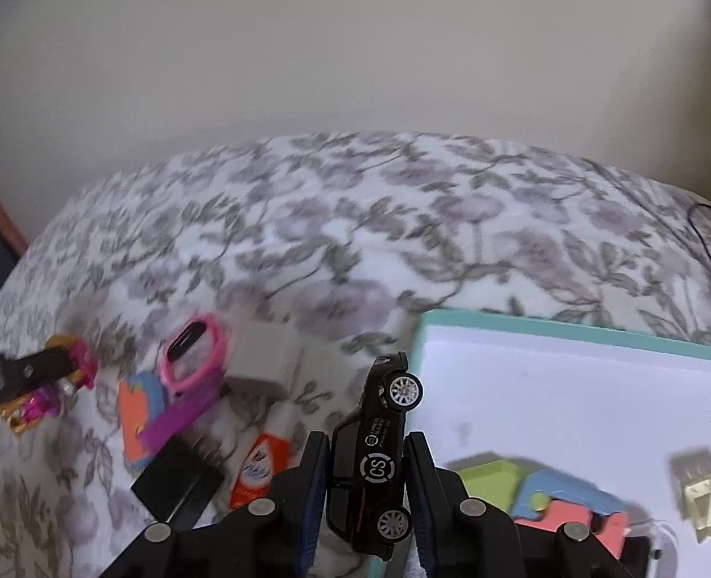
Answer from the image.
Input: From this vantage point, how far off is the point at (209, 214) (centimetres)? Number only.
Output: 37.7
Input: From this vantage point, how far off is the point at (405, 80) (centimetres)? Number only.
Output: 39.0
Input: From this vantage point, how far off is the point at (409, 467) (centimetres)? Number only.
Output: 9.4
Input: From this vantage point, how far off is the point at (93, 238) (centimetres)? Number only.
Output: 43.2
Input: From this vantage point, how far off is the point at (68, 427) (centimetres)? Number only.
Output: 22.3
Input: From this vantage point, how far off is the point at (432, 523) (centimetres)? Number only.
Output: 6.8
